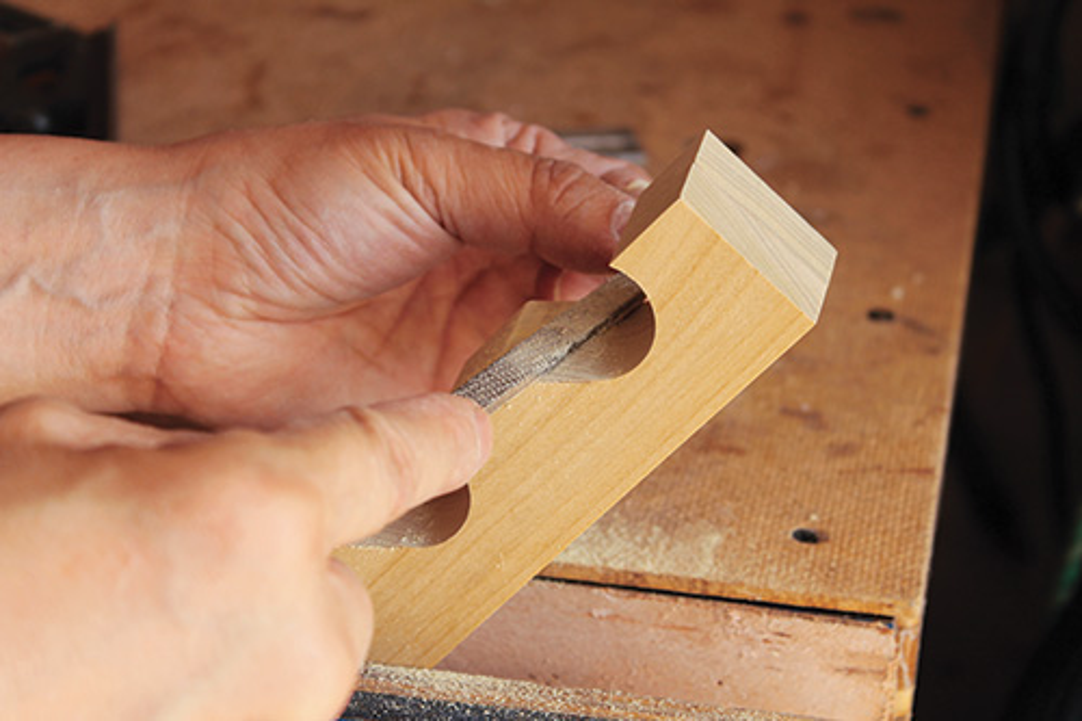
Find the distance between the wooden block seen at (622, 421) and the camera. about 304 millimetres
